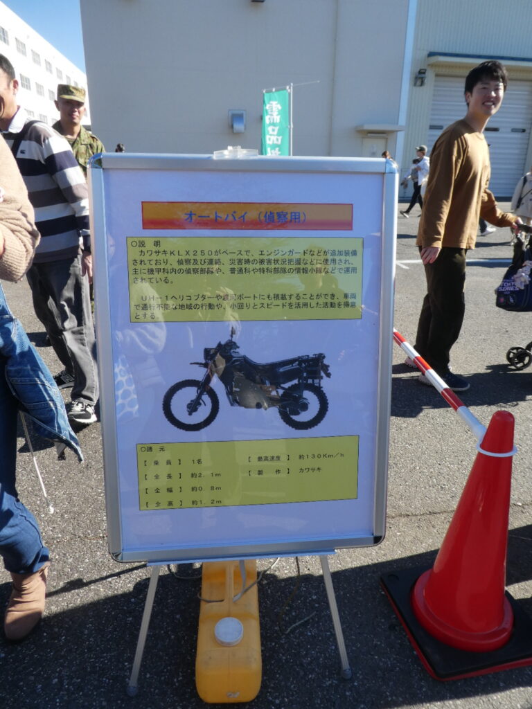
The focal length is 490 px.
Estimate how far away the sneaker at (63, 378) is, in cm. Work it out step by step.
Edges: (61, 371), (71, 387)
True size across the line of sight ≈ 12.0 cm
Size in pixels = √((71 − 61)² + (387 − 371)²) = 19 px
Depth = focal length × true size / size in pixels = 490 × 12.0 / 19 = 309.5 cm
